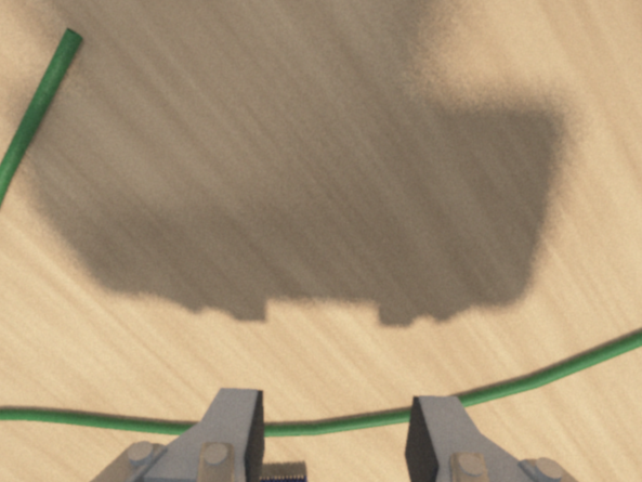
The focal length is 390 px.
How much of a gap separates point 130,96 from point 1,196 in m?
0.054

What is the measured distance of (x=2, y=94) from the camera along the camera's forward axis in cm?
11.3

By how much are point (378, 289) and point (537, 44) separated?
0.085 metres

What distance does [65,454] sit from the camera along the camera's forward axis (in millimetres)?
162

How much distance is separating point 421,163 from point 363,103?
0.025 m

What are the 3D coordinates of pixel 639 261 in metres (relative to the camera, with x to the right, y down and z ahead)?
(0.105, 0.007, 0.130)

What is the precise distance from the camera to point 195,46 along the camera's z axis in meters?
0.108

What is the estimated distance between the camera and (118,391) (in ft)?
0.493

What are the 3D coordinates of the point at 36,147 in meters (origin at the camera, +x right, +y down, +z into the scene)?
(-0.089, -0.029, 0.118)

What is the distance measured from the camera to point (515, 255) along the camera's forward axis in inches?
5.09

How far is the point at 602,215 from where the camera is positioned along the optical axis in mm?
124

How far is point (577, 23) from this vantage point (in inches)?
4.18

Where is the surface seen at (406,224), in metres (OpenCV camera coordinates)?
(0.028, -0.005, 0.126)

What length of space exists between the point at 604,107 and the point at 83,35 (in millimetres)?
150

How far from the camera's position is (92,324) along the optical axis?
140mm

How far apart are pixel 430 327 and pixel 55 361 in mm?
142

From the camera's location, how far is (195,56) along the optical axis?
0.109 m
